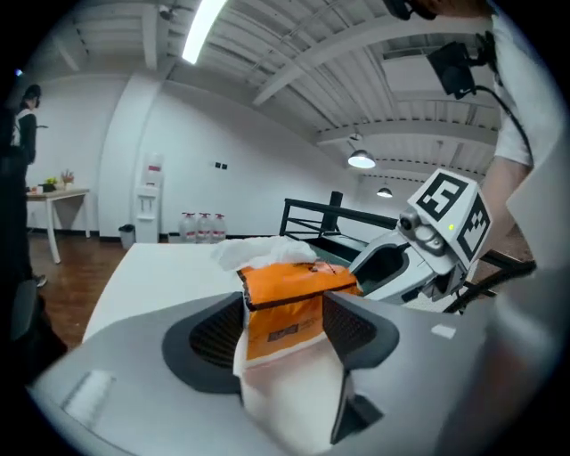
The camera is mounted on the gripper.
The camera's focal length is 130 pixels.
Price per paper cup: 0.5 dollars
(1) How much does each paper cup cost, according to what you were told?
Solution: Each paper cup costs 0.5 dollars.
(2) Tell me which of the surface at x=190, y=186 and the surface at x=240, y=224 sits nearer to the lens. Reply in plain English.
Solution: Comparing how far the surface at x=190, y=186 and the surface at x=240, y=224 are from the camera, the nearer is the surface at x=190, y=186.
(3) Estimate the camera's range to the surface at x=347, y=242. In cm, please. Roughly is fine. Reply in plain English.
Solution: Judging by eye, the surface at x=347, y=242 is 42 cm from the camera.
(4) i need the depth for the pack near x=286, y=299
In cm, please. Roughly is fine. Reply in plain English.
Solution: The pack near x=286, y=299 has a depth from the camera of 9 cm.
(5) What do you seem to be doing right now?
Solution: Gripping an orange packet
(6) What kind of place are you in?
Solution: I'm in a large indoor room with white walls, a wooden floor and exposed ceiling beams.
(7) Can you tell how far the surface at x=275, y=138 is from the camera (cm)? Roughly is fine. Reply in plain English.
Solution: Looking through the camera, the surface at x=275, y=138 is about 259 cm away.
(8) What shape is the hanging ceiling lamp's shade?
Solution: Like a dome
